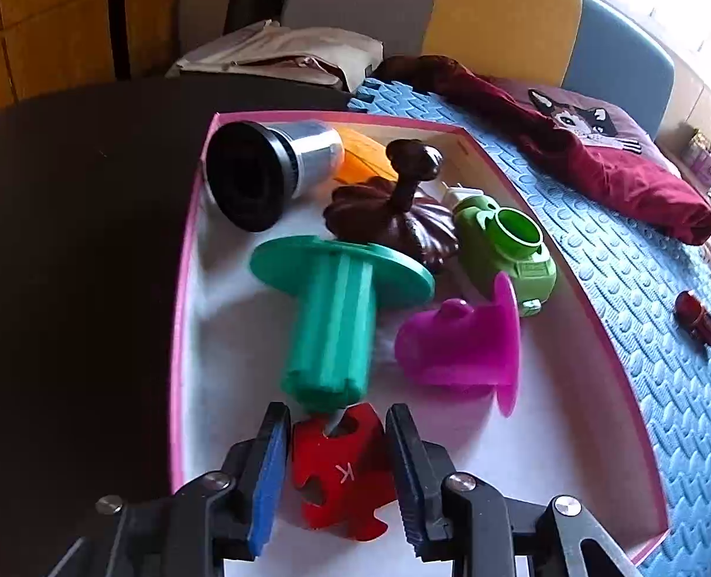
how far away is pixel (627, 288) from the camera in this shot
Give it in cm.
23.2 centimetres

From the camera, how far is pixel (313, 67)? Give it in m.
0.436 metres

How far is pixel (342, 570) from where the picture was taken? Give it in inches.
3.7 inches

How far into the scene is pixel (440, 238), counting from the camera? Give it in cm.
15.4 centimetres

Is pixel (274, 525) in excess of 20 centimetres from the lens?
No

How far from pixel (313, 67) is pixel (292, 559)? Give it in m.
0.531 metres

